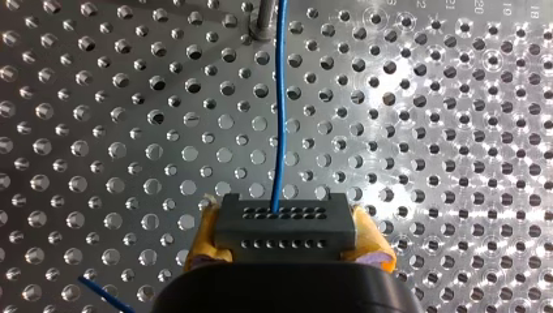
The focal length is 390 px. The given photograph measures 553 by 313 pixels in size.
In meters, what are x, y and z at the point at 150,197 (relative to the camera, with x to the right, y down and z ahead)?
(-0.073, 0.017, 0.225)

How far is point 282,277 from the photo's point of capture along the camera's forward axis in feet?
0.258

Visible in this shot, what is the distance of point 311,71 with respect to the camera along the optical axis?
24.1 cm

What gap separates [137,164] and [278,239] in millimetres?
137

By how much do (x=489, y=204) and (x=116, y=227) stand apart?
22.9cm

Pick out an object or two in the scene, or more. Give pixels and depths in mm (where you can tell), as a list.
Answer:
- blue cable [281, 118]
- connector [284, 217]: 123 mm

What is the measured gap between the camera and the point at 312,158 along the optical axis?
238 millimetres

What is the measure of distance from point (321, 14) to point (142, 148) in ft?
0.442

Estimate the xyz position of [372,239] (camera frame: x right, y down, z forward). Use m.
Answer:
(0.029, 0.022, 0.120)

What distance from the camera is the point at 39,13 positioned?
0.222m

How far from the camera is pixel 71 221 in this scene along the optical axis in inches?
8.62

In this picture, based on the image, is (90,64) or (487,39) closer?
(90,64)

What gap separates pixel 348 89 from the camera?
0.244m

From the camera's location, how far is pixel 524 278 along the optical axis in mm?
253

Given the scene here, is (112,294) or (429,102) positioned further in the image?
(429,102)

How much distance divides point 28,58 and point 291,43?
0.150 metres

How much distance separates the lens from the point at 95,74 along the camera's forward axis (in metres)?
0.224
